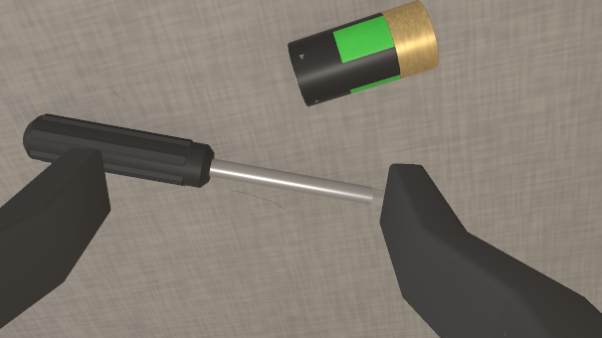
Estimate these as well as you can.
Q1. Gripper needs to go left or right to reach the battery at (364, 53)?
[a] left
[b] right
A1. b

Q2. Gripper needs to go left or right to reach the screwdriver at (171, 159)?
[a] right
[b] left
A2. b

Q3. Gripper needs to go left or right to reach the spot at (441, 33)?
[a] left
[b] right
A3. b

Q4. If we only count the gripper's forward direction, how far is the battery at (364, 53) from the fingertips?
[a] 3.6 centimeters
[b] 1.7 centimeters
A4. a

